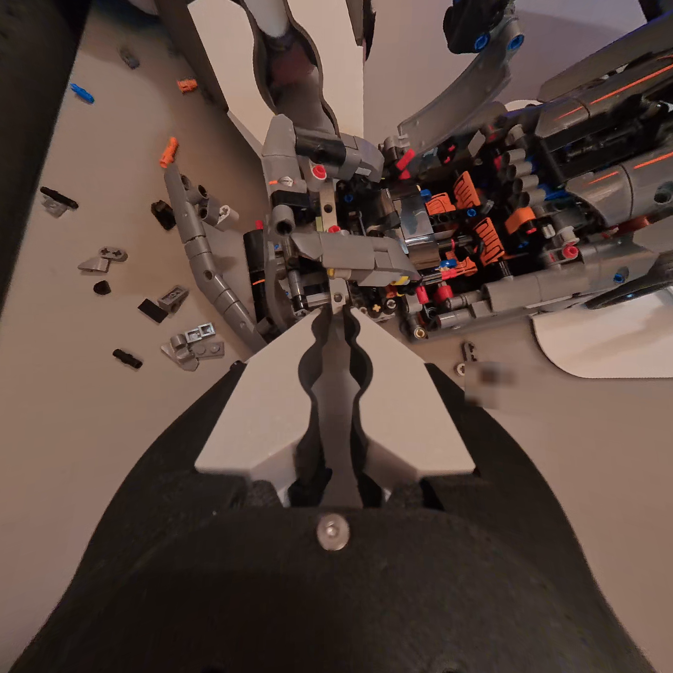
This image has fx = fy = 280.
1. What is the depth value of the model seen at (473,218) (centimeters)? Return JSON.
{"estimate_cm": 16.0}
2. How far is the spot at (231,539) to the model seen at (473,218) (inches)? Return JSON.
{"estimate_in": 7.0}
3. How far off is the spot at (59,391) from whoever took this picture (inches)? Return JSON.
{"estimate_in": 6.3}
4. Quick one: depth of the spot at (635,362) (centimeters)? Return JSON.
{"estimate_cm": 18.1}
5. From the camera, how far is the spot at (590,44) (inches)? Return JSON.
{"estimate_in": 10.2}
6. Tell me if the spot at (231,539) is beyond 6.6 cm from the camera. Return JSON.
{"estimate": false}
